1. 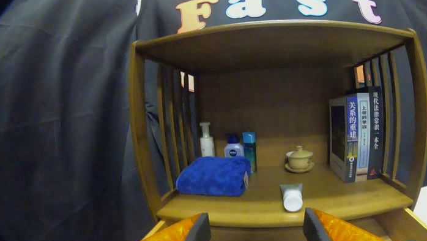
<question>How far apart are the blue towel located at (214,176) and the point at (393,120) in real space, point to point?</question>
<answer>Approx. 0.455 meters.</answer>
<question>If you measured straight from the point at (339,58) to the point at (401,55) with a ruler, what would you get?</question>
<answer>Approx. 1.161 meters.</answer>
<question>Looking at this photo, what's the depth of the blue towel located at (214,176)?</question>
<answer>Approx. 0.453 meters.</answer>
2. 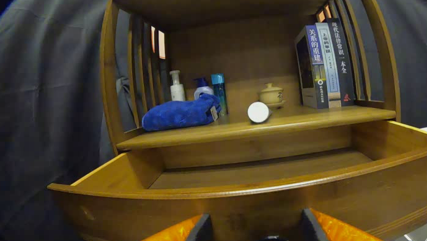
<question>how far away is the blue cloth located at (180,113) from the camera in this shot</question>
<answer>Approx. 0.430 meters.</answer>
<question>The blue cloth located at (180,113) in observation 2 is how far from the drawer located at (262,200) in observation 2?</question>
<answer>Approx. 0.329 meters.</answer>
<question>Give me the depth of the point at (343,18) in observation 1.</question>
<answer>Approx. 1.087 meters.</answer>
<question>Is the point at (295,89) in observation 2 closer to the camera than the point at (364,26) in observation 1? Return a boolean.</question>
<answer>False</answer>
